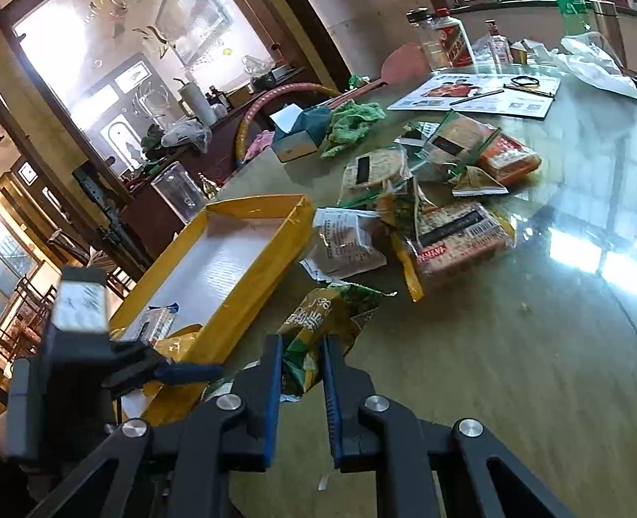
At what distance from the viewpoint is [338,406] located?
79 millimetres

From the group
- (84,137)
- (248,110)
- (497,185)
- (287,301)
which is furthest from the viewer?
(248,110)

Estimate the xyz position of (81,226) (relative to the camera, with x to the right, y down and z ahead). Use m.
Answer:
(-1.116, -0.162, 1.137)

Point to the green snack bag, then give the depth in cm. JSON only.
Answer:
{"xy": [323, 318], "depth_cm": 12.3}

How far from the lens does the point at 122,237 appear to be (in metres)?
1.221

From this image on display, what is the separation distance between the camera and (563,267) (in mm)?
202

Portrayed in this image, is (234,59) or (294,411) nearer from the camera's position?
(294,411)

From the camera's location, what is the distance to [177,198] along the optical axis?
2.010ft

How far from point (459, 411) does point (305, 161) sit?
465mm

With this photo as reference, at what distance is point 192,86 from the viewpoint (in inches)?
48.19

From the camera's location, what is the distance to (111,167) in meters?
1.126

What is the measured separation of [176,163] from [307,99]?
3.928 feet

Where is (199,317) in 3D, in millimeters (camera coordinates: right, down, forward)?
(-136, 67, 331)

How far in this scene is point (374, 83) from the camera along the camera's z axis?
706 millimetres

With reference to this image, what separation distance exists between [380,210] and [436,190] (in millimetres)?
102

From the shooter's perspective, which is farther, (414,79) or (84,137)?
(84,137)

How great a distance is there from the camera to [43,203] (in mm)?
3112

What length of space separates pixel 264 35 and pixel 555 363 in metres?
1.964
